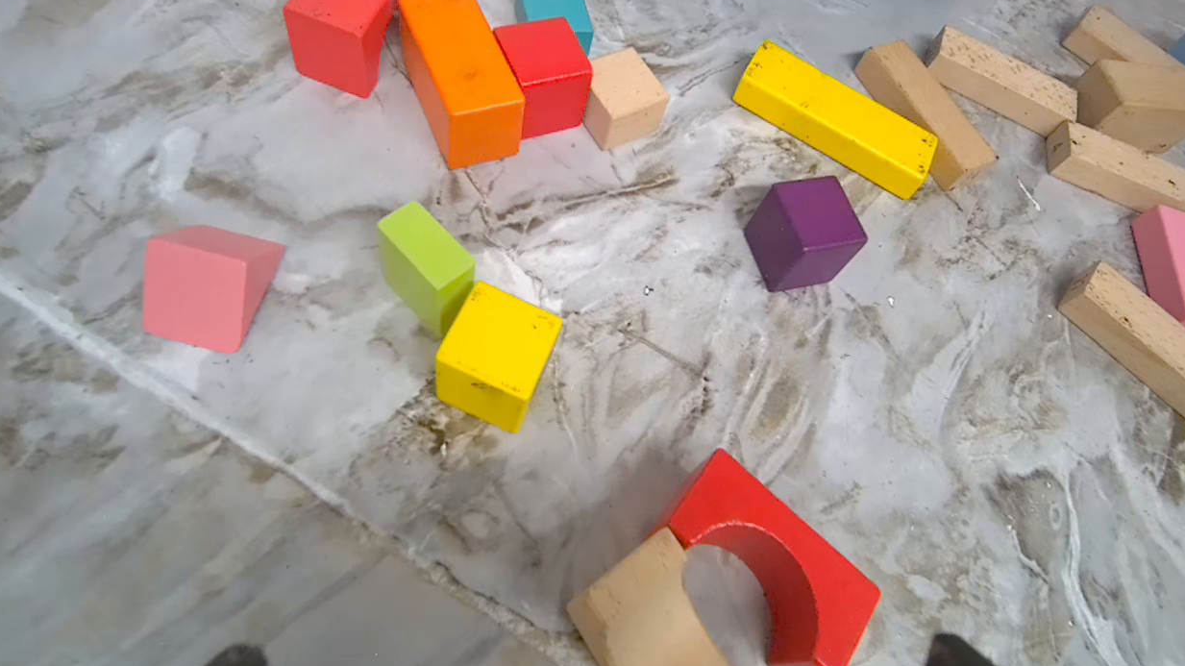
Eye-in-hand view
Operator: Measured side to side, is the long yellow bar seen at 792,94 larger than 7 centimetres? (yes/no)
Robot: no
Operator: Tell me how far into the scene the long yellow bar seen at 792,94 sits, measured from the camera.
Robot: 28.4 centimetres
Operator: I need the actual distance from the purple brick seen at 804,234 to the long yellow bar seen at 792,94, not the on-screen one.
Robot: 8.4 centimetres
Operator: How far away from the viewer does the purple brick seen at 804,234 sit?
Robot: 23.0 centimetres
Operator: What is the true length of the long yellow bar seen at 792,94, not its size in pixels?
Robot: 8.9 centimetres
